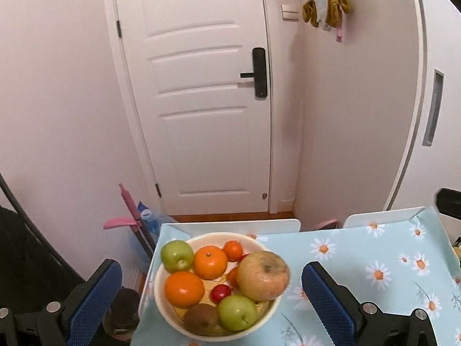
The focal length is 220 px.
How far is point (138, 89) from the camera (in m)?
1.020
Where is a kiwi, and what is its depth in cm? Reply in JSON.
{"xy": [201, 317], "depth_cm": 24.1}
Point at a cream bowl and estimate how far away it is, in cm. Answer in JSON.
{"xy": [165, 315], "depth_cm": 27.3}
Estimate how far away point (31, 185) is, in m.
0.487
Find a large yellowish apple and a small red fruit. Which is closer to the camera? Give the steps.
Large yellowish apple: pixel (263, 275), depth: about 25.0 cm
Small red fruit: pixel (220, 293), depth: about 30.0 cm
Depths: 25.0 < 30.0
Closer: large yellowish apple
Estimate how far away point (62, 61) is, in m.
0.537
